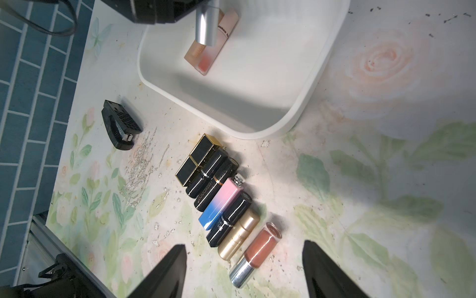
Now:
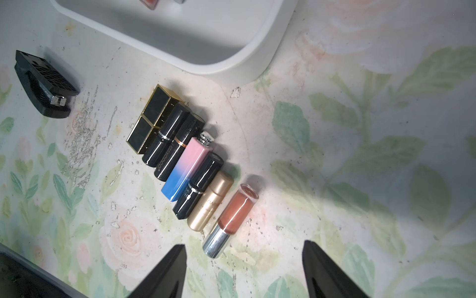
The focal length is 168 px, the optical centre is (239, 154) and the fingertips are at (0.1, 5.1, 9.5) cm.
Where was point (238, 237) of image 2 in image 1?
[261, 271]
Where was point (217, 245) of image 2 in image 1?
[242, 277]
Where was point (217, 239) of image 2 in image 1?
[243, 270]
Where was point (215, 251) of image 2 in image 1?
[240, 282]
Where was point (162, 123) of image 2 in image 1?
[205, 163]
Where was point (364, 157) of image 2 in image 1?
[382, 212]
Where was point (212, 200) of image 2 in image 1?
[240, 233]
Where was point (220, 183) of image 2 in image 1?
[248, 219]
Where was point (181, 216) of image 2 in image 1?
[212, 245]
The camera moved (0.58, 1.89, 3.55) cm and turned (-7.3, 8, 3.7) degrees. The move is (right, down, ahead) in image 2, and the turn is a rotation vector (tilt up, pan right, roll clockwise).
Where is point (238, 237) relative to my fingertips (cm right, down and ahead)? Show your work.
Same point in image 1: (261, 271)
Lens distortion: small
Corrected for the turn = (261, 271) rotated by (7.3, -8, -3.7) degrees = (243, 240)
Parallax in x = 243 - 238 = 5 px, too small to triangulate
Estimated depth ≈ 18.1 cm
Right of the camera ≈ -0.2 cm
Down from the camera ≈ 8.4 cm
From the fingertips = (right, down, depth) - fingertips = (-0.2, 8.4, 18.1) - (0.1, 5.1, 9.5) = (-0.3, 3.3, 8.6) cm
Between the fingers? no
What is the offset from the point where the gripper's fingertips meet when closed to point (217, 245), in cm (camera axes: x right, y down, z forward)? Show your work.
Same point in image 1: (242, 277)
Lens distortion: small, but non-square pixels can throw off triangulation
Estimated depth ≈ 16.6 cm
Right of the camera ≈ -2.2 cm
Down from the camera ≈ 8.5 cm
From the fingertips = (right, down, depth) - fingertips = (-2.2, 8.5, 16.6) - (0.1, 5.1, 9.5) = (-2.3, 3.4, 7.1) cm
Between the fingers? no
